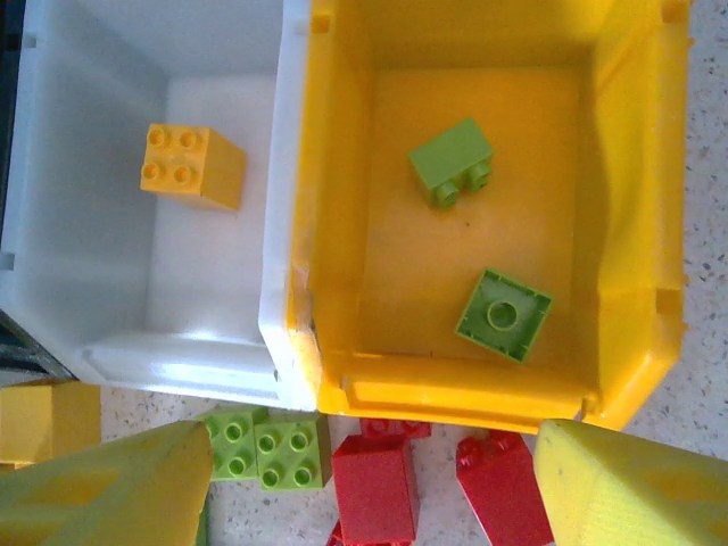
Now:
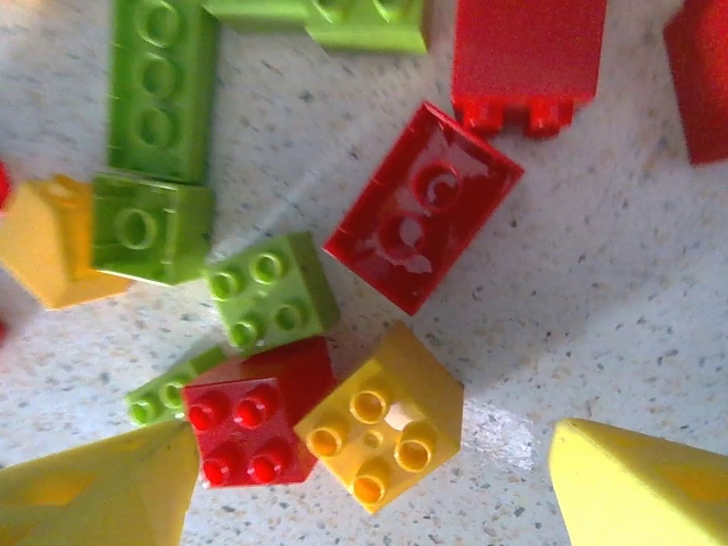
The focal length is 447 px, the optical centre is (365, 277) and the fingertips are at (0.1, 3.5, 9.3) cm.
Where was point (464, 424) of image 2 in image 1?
out of view
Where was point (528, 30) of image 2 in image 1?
[372, 507]
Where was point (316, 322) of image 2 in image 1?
out of view
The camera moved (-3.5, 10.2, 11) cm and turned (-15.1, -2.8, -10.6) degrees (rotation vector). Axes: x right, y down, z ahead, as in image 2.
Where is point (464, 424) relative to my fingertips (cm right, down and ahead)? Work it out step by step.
Same point in image 1: out of view, so can't triangulate
Estimated depth ≈ 14.7 cm
Right of the camera = (x - centre x) * depth / focal length = (464 - 365) * 14.7 / 447 = 3.3 cm
Down from the camera = (y - centre y) * depth / focal length = (424 - 277) * 14.7 / 447 = 4.8 cm
From the fingertips = (right, down, depth) - fingertips = (3.3, 4.8, 14.7) - (0.1, 3.5, 9.3) = (3.2, 1.3, 5.4) cm
Between the fingers? no
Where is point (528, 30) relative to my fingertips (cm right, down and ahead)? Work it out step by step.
Same point in image 1: (372, 507)
Lens distortion: small
Without the rotation = (372, 507) rotated by (15.1, 2.8, 10.6) degrees = (364, 373)
Parallax in y = 373 - 30 = 343 px
Pixels from centre = 373 - 277 = 96 px
Depth = (focal length * move down - pixels from centre * move ahead) / parallax = (447 * 10.2 - 96 * 11) / 343 = (4559.4 - 1056) / 343 = 3503.4 / 343 = 10.2 cm
Right of the camera = (x - centre x) * depth / focal length = (528 - 365) * 10.2 / 447 = 3.7 cm
Down from the camera = (y - centre y) * depth / focal length = (30 - 277) * 10.2 / 447 = -5.6 cm
From the fingertips = (right, down, depth) - fingertips = (3.7, -5.6, 10.2) - (0.1, 3.5, 9.3) = (3.6, -9.1, 0.9) cm
Between the fingers? no
